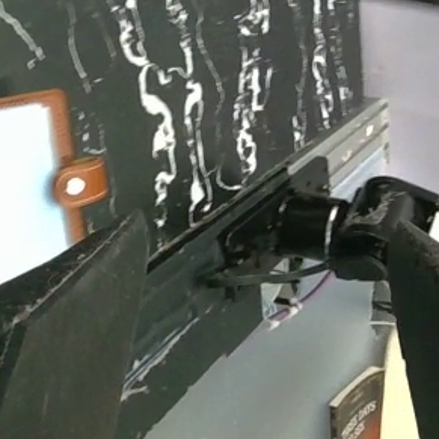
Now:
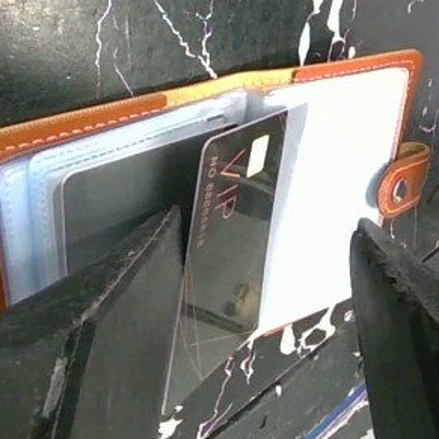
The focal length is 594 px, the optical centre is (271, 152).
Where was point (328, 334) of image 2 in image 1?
hidden
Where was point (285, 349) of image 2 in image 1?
hidden
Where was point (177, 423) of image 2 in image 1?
out of view
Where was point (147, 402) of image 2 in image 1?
on the gripper
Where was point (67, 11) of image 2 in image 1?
out of view
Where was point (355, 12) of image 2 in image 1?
out of view
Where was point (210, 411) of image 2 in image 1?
out of view
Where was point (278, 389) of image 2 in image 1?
hidden
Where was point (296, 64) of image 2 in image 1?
out of view
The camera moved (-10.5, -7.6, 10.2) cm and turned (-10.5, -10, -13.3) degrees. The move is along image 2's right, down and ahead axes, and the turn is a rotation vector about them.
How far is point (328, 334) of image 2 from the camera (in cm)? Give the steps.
In image 1: hidden, so can't triangulate
Estimated depth ~ 28.1 cm
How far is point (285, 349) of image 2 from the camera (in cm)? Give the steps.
In image 1: hidden, so can't triangulate
Estimated depth ~ 25.6 cm
